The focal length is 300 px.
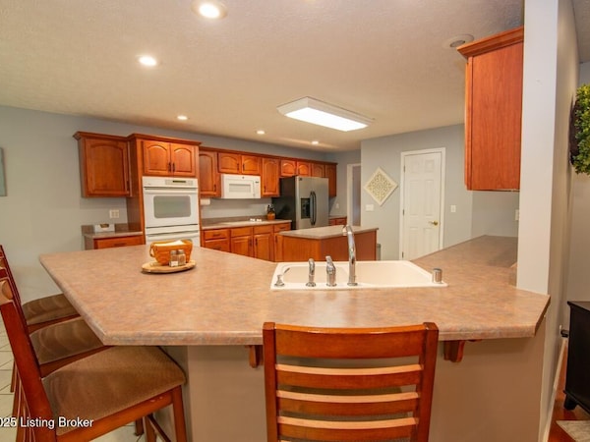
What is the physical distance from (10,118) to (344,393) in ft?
14.4

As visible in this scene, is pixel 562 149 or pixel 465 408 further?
pixel 562 149

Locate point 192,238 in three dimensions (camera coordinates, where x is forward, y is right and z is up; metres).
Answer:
(4.19, -1.45, -0.24)

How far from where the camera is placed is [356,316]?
1.01 m

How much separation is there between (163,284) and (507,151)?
1721 mm

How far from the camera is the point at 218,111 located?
361 cm

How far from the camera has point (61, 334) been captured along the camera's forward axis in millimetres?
1450

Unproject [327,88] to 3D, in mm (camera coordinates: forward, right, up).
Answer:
(2896, 318, 1283)

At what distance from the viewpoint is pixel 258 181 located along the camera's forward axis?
533 cm

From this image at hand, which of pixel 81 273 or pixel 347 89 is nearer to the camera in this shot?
pixel 81 273

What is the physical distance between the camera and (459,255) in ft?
6.77

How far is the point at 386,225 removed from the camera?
5.26 metres

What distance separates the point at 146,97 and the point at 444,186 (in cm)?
419

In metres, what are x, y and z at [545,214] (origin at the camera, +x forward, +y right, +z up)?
(1.23, 1.03, 0.03)

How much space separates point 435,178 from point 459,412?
4.08m

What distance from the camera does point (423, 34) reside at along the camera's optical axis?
1.97 meters

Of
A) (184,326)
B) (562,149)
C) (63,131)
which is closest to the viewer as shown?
(184,326)

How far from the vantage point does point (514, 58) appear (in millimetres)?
1340

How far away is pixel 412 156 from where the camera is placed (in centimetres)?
492

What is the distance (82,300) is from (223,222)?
161 inches

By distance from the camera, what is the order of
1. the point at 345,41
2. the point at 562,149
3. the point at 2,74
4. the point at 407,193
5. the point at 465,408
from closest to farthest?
the point at 465,408 → the point at 562,149 → the point at 345,41 → the point at 2,74 → the point at 407,193

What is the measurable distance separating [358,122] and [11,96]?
3765 millimetres
